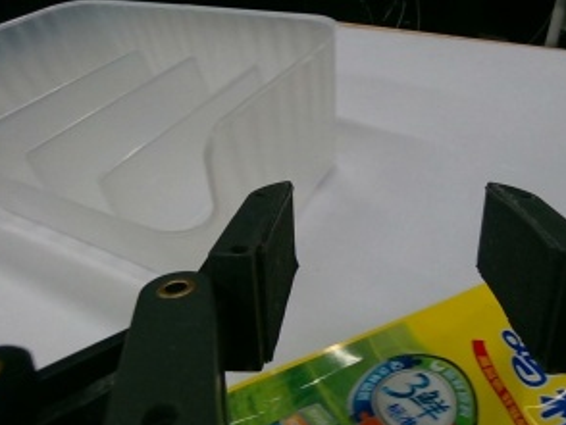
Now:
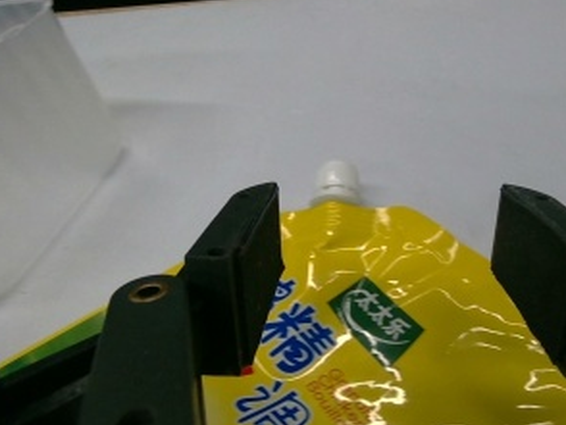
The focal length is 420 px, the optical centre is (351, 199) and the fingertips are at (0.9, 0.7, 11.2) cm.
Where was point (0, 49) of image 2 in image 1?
[306, 64]
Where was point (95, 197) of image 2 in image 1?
[307, 206]
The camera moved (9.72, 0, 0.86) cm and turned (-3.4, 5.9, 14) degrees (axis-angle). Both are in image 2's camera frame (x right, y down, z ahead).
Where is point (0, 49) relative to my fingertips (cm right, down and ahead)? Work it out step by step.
In image 1: (306, 64)
Lens distortion: small
With the camera's turn undone = (306, 64) rotated by (3.4, -5.9, -14) degrees = (225, 54)
Parallax in x = 225 − 0 = 225 px
Pixels from centre = 225 − 351 = -126 px
Depth = (focal length × move right − pixels from centre × move ahead) / parallax = (420 × 9.72 − (-126) × 0.86) / 225 = (4082.4 − (-108.36)) / 225 = 4190.76 / 225 = 18.6 cm
Right of the camera ≈ -15.7 cm
Down from the camera ≈ -6.8 cm
Offset = (right, down, depth) − fingertips = (-15.7, -6.8, 18.6) − (0.9, 0.7, 11.2) = (-16.6, -7.5, 7.4) cm
If I closed now, would that point be between the fingertips? no
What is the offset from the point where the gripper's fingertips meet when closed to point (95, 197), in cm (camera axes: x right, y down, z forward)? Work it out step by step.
In image 1: (307, 206)
Lens distortion: small
With the camera's turn undone = (307, 206) rotated by (3.4, -5.9, -14) degrees = (263, 197)
Parallax in x = 263 − 95 = 168 px
Pixels from centre = 263 − 351 = -88 px
Depth = (focal length × move right − pixels from centre × move ahead) / parallax = (420 × 9.72 − (-88) × 0.86) / 168 = (4082.4 − (-75.68)) / 168 = 4158.08 / 168 = 24.8 cm
Right of the camera ≈ -15.3 cm
Down from the camera ≈ -0.1 cm
Offset = (right, down, depth) − fingertips = (-15.3, -0.1, 24.8) − (0.9, 0.7, 11.2) = (-16.2, -0.8, 13.6) cm
If I closed now, would that point be between the fingertips? no
